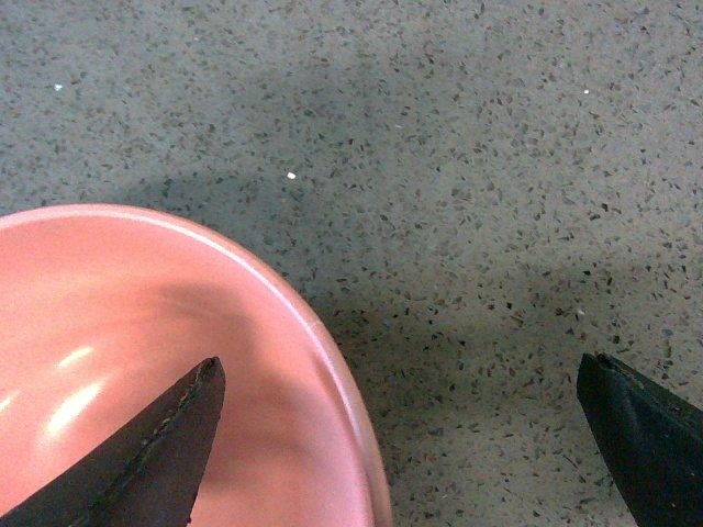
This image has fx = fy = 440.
Of the two, point (521, 367) and point (317, 90), the one nearest the camera is point (521, 367).
Of the two, point (685, 52) and point (127, 300), the one nearest the camera is point (127, 300).
The camera is separated from point (655, 366) by 12.4cm.
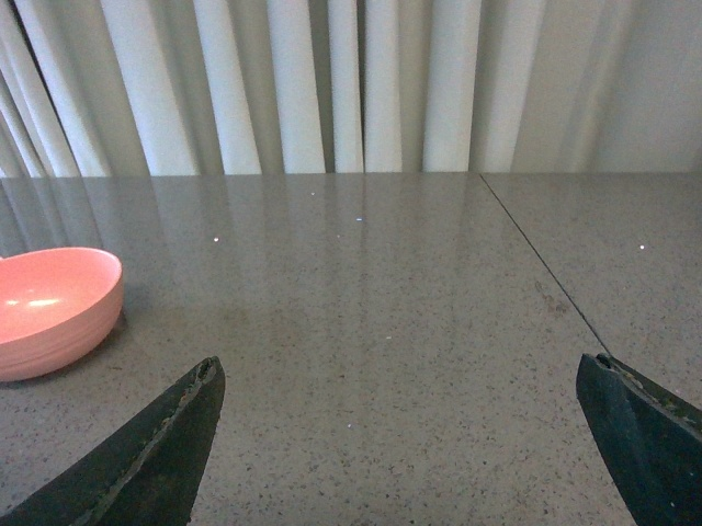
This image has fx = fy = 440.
Of the two, point (214, 37) and point (420, 134), the one nearest the camera is point (214, 37).
Of the two, point (91, 500) and point (126, 206), the one nearest the camera is point (91, 500).
The camera is separated from point (341, 101) by 65.9cm.
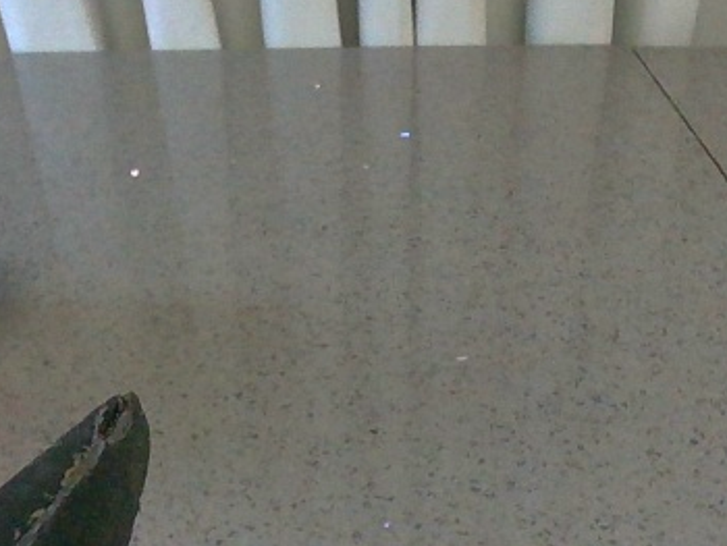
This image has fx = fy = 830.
Of the two, point (615, 206) and point (5, 3), the one nearest the camera is point (615, 206).
Of the two, point (410, 497) and point (192, 372), the one nearest the camera is point (410, 497).
The camera is separated from point (1, 167) by 53.6cm.
